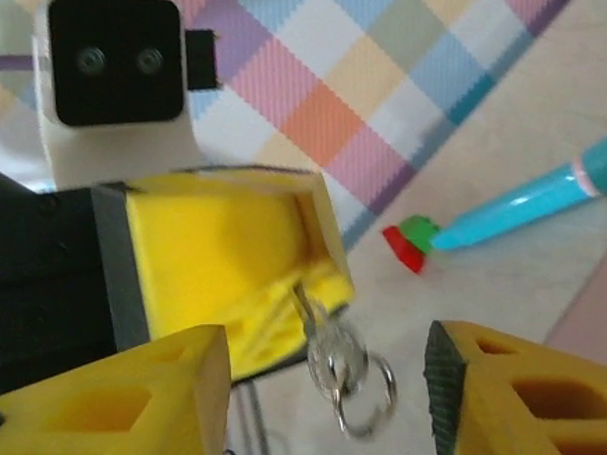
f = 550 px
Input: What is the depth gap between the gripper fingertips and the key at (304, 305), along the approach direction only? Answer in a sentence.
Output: To be level with the key at (304, 305), the gripper must still advance 1.7 cm.
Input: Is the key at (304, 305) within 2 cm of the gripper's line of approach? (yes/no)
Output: yes
